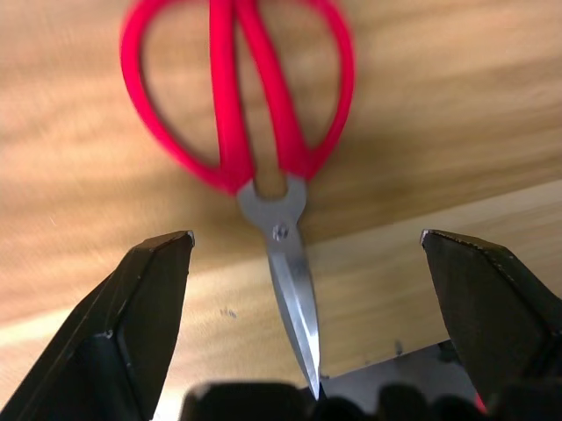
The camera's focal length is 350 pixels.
**Question:** Judging by depth only, is the point at column 39, row 262 nearer to the viewer than the point at column 422, row 21? Answer in JSON.
**Answer:** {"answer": true}

**Question:** The point at column 93, row 143 — depth (mm)? Answer in JSON.
**Answer:** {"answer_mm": 131}

**Question:** How far back from the lens is the point at column 18, row 367 (mm)? Answer in JSON.
**Answer:** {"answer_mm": 125}

**Question:** what depth is the point at column 334, row 56 at
(in mm) Answer in JSON.
**Answer:** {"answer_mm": 144}

**Question:** Can you tell how far the point at column 93, row 74 is from the camera (mm)? Answer in JSON.
**Answer:** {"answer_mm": 132}

**Question:** what is distance of the point at column 316, row 181 to the camera
(in mm) Answer in JSON.
**Answer:** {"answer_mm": 142}

**Question:** how far is it the point at column 334, row 56 to the point at column 18, row 367
(in mm) Answer in JSON.
**Answer:** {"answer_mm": 172}

